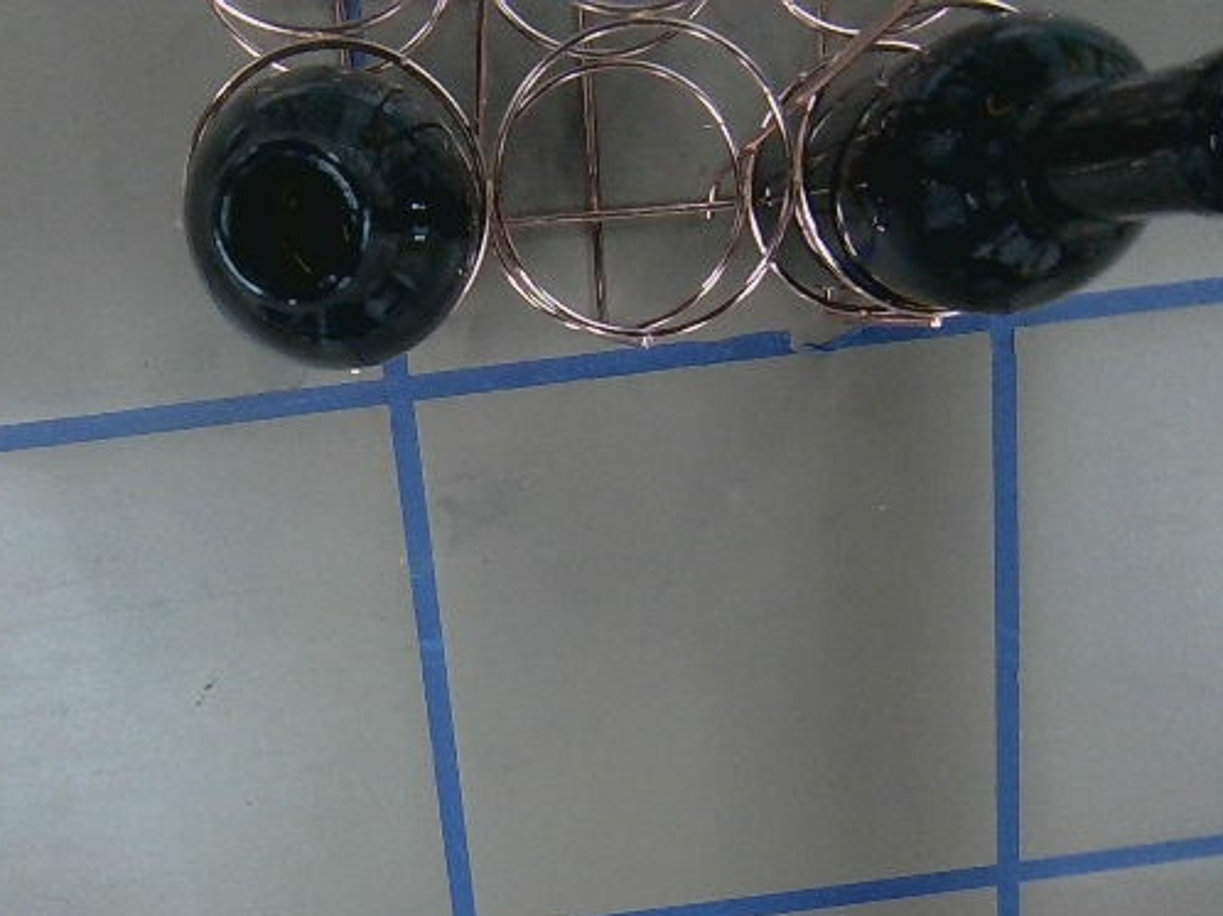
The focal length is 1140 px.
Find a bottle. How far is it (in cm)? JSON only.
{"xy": [335, 195], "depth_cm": 18.2}
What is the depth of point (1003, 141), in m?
0.26
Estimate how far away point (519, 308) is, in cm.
43.5
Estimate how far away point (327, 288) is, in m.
0.19
